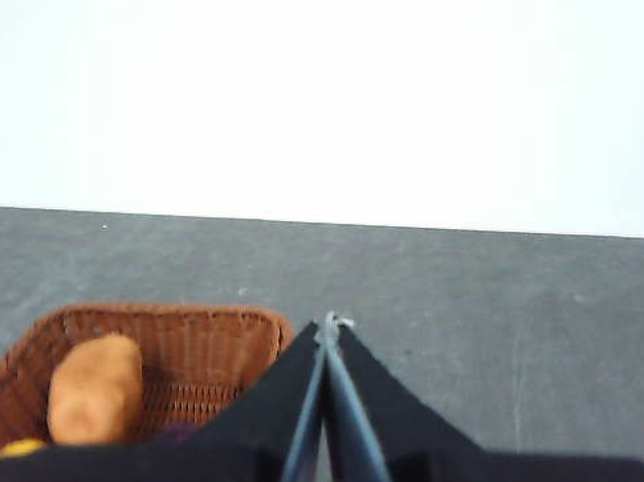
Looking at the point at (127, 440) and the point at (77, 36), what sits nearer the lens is the point at (127, 440).
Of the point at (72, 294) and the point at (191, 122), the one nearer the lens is the point at (72, 294).
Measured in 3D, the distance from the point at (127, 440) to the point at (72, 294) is twenty-seven centimetres.
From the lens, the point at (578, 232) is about seventy-seven centimetres away.
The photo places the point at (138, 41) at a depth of seventy-one centimetres.
